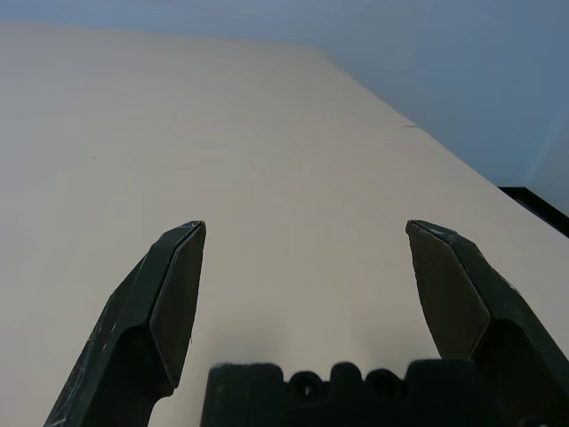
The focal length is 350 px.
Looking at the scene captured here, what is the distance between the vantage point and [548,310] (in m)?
0.22

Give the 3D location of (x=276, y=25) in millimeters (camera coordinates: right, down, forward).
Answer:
(-8, -428, 795)

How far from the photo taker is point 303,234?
260 mm

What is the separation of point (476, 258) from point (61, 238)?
23.9 cm

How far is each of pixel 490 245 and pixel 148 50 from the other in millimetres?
690

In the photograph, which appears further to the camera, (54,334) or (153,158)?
(153,158)

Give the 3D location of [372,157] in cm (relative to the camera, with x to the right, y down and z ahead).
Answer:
(10.4, -6.3, 39.4)

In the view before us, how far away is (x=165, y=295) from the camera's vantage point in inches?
3.33

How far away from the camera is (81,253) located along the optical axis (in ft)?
0.72

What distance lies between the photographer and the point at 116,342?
7.1 cm

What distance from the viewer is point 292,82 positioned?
24.78 inches

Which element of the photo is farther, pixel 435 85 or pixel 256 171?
pixel 435 85

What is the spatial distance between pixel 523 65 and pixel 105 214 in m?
1.14

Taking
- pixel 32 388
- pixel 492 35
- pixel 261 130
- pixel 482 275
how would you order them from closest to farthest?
pixel 482 275 < pixel 32 388 < pixel 261 130 < pixel 492 35

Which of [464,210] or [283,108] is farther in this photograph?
[283,108]

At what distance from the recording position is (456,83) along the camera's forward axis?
37.55 inches

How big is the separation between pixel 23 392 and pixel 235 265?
11.9 cm

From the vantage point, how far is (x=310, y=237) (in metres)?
0.26

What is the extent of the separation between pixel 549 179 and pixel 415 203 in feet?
4.06

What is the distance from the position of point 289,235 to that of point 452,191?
0.19 meters

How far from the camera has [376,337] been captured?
190mm

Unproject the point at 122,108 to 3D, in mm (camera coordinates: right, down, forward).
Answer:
(-200, -133, 442)

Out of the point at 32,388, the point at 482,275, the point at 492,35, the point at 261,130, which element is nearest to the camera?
the point at 482,275
